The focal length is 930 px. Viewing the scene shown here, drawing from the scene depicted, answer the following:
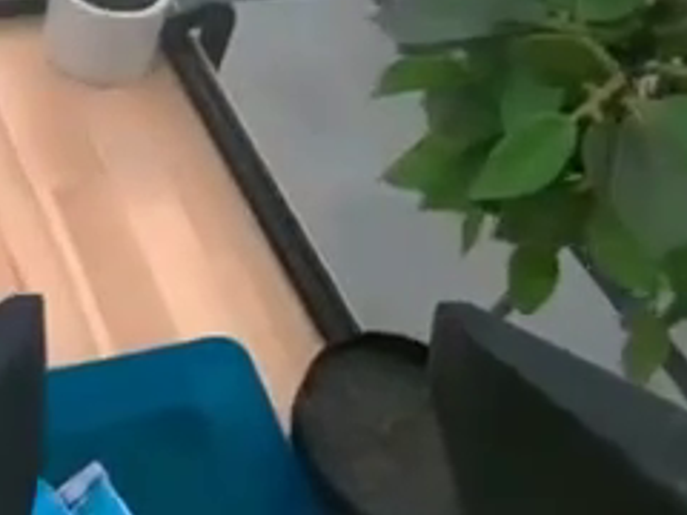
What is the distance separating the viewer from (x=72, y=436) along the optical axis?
0.55 m

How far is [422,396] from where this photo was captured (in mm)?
568

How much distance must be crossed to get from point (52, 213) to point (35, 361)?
0.58 m

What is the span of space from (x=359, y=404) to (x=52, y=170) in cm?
29.5

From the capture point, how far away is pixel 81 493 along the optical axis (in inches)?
20.19

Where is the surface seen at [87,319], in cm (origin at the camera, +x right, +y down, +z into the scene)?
(-17.3, 4.2, 60.7)

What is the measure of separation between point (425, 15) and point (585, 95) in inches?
2.08

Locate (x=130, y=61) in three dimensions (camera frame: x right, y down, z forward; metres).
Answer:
(-0.174, -0.160, 0.728)

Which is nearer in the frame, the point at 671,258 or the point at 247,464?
the point at 671,258

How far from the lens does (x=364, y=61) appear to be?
239.8 centimetres

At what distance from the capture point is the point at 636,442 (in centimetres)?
7.6

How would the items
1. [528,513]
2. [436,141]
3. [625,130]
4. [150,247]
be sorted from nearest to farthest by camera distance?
[528,513] < [625,130] < [436,141] < [150,247]

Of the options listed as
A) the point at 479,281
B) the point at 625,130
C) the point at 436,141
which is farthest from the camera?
the point at 479,281

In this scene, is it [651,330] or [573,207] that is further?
[651,330]

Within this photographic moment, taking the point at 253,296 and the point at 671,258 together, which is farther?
the point at 253,296

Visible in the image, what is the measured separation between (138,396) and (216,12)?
387mm

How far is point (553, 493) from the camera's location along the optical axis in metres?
0.08

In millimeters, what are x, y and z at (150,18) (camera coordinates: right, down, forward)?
(-152, -188, 701)

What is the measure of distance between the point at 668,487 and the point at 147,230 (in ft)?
2.05

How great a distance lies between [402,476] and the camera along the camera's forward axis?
534 mm

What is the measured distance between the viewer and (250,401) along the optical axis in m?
0.56

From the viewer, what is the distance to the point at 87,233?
2.124 feet

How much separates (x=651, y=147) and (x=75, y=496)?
14.58 inches
